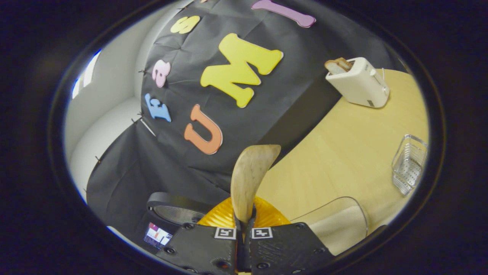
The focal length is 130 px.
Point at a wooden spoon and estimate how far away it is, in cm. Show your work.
Pixel: (249, 177)
Edges: (232, 171), (260, 184)
Apparent size = √((260 − 232)² + (184 − 171)²) = 31 px
Actual size ≈ 2.3 cm
Depth = focal length × actual size / apparent size = 130 × 2.3 / 31 = 9.6 cm
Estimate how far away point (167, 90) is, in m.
0.632
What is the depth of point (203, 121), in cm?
70.7
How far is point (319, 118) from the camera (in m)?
0.503
